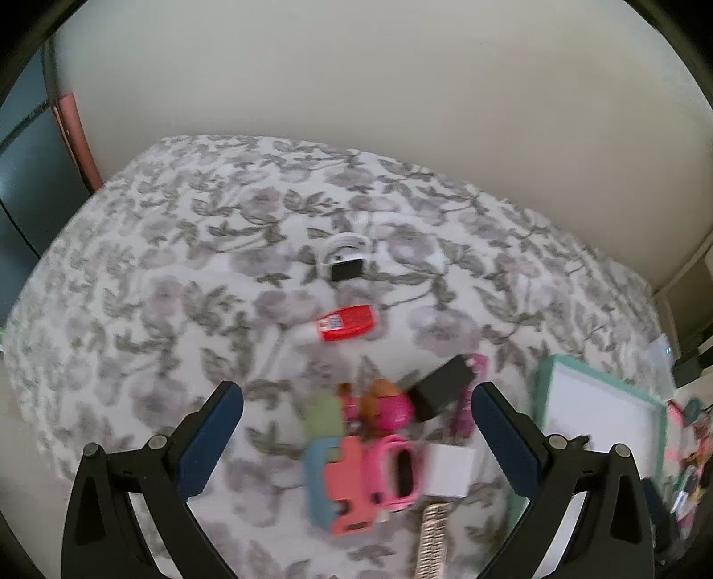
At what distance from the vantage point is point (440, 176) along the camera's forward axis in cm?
40.5

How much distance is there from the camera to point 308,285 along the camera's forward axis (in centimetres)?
28.4

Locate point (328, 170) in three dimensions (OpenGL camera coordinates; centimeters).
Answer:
(-4.3, 21.4, -39.5)

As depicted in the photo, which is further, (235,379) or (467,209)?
(467,209)

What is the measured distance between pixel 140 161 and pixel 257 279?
57.6cm

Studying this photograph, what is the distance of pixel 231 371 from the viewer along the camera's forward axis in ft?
0.757

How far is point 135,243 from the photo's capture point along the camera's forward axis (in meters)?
0.310

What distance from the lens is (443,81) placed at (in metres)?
0.309

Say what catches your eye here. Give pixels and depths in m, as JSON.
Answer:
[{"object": "flowery cover", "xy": [187, 276], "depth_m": 0.280}, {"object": "plain cream wall", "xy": [356, 80], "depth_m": 0.352}, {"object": "pink watch", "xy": [401, 471], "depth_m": 0.184}]

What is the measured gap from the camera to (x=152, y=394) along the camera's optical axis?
20.8 cm

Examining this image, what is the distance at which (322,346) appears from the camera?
0.250 metres

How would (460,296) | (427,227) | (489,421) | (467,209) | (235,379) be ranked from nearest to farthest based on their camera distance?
(489,421), (235,379), (460,296), (427,227), (467,209)

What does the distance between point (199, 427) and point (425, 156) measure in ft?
1.624

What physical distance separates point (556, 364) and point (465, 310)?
12.2 centimetres

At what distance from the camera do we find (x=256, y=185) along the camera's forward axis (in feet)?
1.225

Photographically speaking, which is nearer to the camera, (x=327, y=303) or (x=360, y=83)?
(x=327, y=303)

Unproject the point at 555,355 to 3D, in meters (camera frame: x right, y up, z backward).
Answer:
(0.199, -0.049, -0.217)

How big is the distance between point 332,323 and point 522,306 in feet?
0.735
